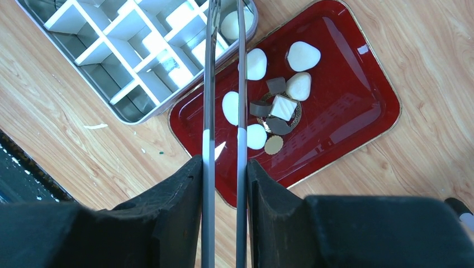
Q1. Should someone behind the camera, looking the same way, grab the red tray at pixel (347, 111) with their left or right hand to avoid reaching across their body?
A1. Right.

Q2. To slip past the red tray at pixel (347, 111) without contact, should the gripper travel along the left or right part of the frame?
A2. Left.

